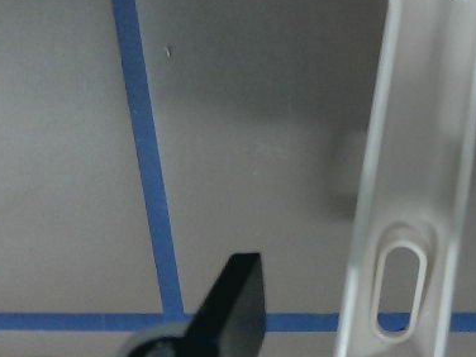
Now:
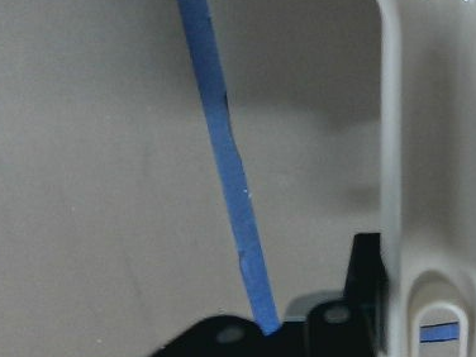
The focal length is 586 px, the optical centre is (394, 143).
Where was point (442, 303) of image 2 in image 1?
moved
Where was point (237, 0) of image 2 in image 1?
out of view
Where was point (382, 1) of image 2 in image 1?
moved
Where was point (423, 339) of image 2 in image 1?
out of view
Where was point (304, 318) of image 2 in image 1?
on the gripper
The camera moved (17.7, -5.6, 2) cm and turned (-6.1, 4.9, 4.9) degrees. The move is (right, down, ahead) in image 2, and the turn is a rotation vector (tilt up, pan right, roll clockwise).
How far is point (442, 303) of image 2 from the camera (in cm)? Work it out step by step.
Match in image 1: it moved, so can't triangulate
Estimated depth: about 15.5 cm
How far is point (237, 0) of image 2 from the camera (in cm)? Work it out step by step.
Match in image 1: out of view, so can't triangulate
Estimated depth: about 20.7 cm
